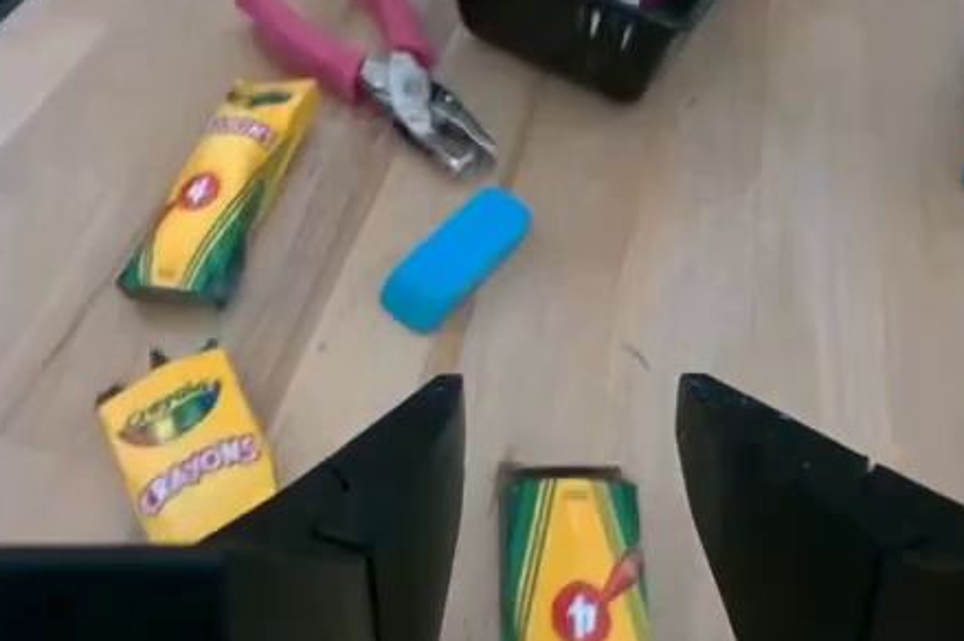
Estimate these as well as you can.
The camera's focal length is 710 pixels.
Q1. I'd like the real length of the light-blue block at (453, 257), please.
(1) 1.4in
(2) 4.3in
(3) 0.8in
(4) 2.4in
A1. 4

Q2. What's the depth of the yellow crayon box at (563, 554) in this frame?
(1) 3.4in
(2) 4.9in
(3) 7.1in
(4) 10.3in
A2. 3

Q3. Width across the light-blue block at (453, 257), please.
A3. 1.0in

